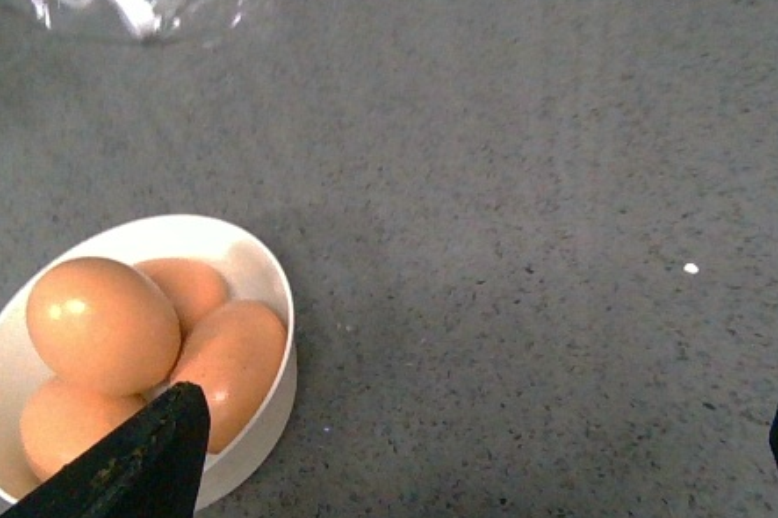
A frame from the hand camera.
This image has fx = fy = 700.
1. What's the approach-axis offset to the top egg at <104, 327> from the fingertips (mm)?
approximately 99 mm
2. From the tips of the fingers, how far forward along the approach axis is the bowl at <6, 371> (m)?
approximately 0.119 m
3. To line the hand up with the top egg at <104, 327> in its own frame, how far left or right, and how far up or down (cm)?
left: 10.6 cm, then down: 5.9 cm
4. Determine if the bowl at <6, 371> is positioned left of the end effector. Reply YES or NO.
YES
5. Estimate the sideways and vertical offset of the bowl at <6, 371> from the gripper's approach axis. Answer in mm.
left: 158 mm, then down: 94 mm
